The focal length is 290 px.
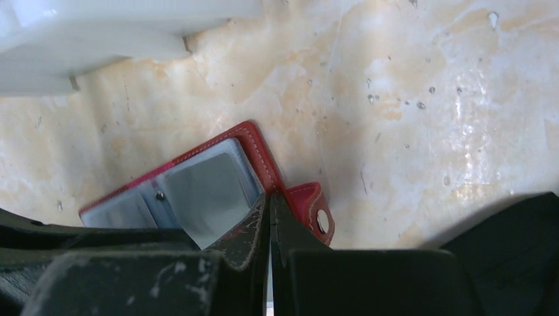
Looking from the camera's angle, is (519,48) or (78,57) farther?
(78,57)

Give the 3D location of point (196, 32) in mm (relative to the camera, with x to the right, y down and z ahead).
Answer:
(-43, -67, 149)

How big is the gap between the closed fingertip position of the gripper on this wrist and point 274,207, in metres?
0.027

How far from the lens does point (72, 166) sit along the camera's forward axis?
0.204 meters

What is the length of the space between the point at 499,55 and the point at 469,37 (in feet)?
0.042

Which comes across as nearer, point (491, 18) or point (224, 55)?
point (491, 18)

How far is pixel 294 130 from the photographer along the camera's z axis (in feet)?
0.467

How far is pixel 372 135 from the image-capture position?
0.429 feet

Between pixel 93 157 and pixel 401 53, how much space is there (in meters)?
0.199

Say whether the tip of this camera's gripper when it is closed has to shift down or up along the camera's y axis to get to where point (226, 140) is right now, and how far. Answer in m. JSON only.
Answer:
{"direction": "up", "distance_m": 0.030}

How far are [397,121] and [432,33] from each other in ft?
0.123

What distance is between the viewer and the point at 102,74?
0.175 metres

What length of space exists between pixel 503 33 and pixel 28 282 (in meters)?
0.213

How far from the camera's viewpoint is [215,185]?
0.155 m

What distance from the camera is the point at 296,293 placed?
0.032m

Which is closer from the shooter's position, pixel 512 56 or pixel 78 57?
pixel 512 56

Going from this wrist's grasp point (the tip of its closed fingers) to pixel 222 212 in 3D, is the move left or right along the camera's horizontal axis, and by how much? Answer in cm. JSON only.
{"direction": "left", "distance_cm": 2.8}

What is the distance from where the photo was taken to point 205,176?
15.6 centimetres

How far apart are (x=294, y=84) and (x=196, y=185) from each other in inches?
3.05

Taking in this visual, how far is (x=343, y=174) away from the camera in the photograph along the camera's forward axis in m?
0.139

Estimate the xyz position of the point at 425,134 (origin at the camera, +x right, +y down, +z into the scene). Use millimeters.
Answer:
(63, -11, 123)

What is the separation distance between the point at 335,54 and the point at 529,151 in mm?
88

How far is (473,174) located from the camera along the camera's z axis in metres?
0.120

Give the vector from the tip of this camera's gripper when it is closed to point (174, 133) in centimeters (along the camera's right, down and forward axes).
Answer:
(-5.8, -3.6, 1.8)

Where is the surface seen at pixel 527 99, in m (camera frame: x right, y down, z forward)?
(0.095, -0.023, 0.109)
